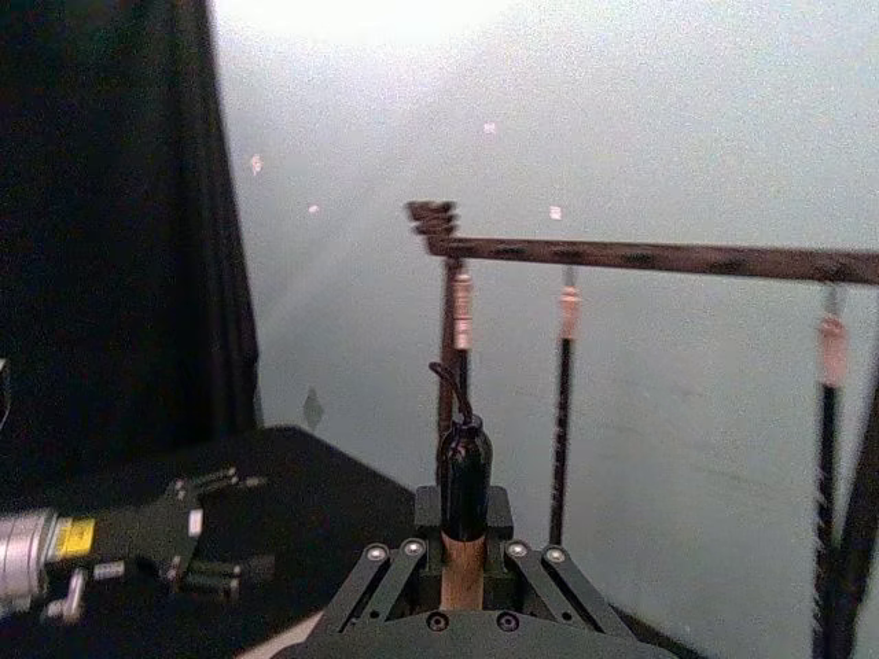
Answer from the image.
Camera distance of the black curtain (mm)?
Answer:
918 mm
